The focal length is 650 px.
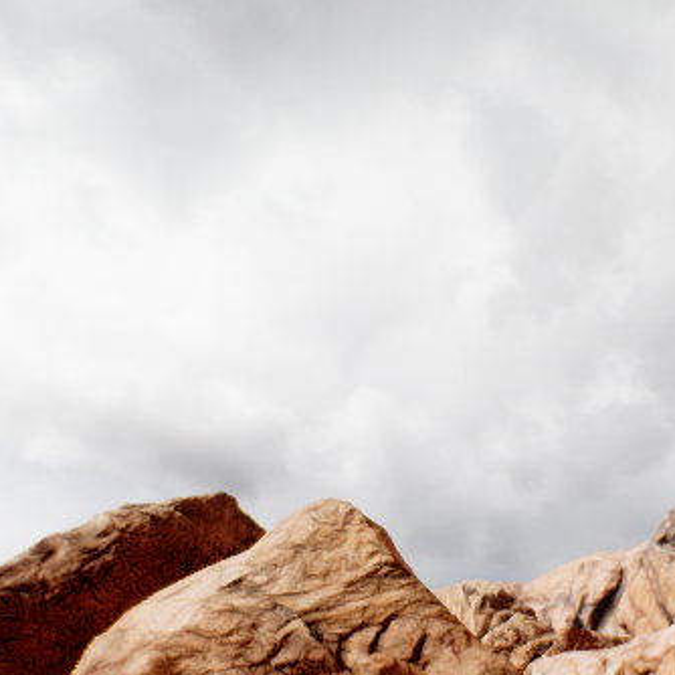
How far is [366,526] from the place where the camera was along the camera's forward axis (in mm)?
36157

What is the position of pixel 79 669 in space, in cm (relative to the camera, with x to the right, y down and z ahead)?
(-1221, 1622, 3002)

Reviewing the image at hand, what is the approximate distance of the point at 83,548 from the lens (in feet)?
160

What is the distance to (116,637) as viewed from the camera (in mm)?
28957

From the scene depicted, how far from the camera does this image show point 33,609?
4410 centimetres

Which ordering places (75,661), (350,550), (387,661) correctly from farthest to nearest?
1. (75,661)
2. (350,550)
3. (387,661)

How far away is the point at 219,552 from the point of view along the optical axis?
5402 centimetres

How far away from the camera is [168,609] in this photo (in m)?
29.4

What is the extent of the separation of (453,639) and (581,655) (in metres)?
39.8

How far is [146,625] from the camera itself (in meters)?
28.4

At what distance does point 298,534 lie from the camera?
118ft

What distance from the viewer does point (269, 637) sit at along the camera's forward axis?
86.9ft

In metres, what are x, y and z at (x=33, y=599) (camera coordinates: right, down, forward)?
(-20.80, 18.66, 44.49)

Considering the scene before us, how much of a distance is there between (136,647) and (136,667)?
1988mm

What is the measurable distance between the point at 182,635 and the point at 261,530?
3297 centimetres

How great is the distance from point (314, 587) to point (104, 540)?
988 inches

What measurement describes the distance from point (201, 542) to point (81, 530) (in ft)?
29.9

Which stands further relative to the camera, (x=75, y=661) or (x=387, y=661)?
(x=75, y=661)

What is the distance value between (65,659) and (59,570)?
21.5ft

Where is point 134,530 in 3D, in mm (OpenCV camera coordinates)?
(-15807, 15916, 50875)

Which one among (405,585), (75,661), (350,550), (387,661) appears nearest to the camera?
(387,661)

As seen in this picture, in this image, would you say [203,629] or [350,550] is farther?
[350,550]
